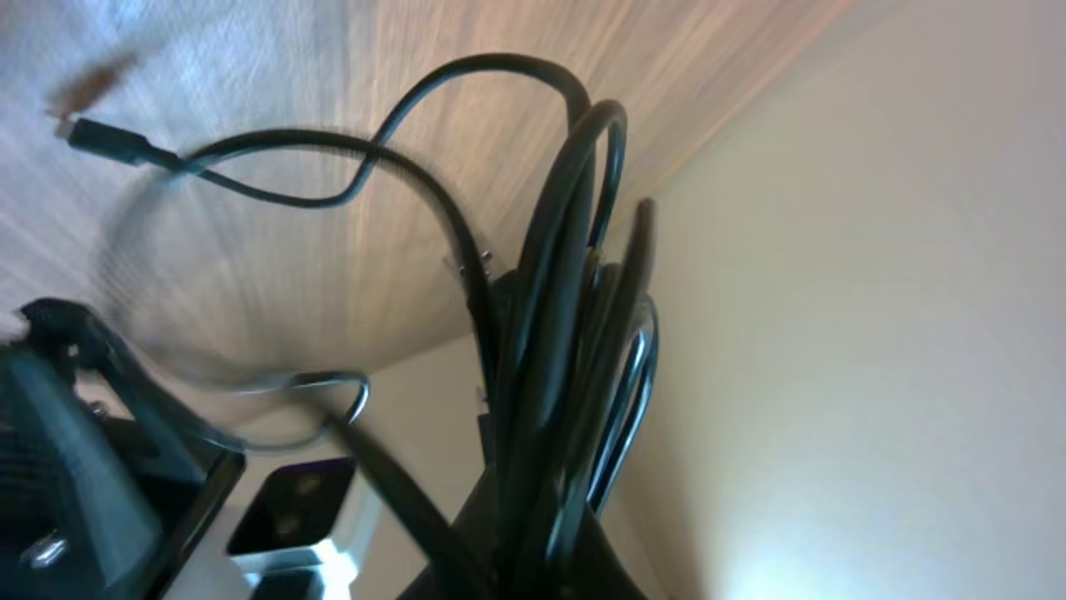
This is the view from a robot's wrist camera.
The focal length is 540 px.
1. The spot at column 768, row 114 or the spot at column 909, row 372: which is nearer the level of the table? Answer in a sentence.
The spot at column 768, row 114 is lower.
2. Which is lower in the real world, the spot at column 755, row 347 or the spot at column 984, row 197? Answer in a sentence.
The spot at column 984, row 197 is lower.
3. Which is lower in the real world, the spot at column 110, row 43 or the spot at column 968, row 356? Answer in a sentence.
The spot at column 110, row 43 is lower.
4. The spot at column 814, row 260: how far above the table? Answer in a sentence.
Its height is 6.2 inches.
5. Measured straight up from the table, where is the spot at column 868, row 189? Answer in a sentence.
Its height is 4.9 inches.
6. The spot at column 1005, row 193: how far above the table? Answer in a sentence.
Its height is 6.9 inches.
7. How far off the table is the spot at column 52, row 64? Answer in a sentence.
It's 0.0 inches up.
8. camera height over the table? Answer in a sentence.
The camera is at 6.6 inches.
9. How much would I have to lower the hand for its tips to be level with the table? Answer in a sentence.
I'd estimate 7.1 inches.
